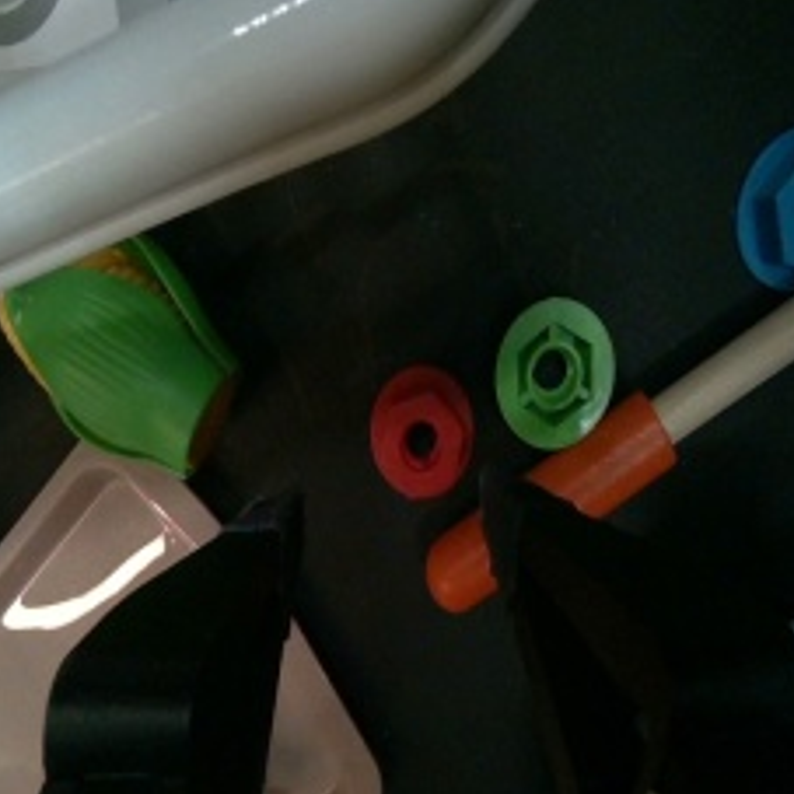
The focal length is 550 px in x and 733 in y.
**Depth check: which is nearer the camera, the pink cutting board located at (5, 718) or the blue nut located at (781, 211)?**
Closer: the blue nut

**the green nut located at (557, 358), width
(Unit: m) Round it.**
My estimate is 0.03 m.

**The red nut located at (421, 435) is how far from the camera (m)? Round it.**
It's 0.18 m away.

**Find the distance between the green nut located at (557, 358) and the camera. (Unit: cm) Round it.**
Somewhere near 17 cm.

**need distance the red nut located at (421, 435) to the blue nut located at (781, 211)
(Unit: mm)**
Best guess: 113 mm.

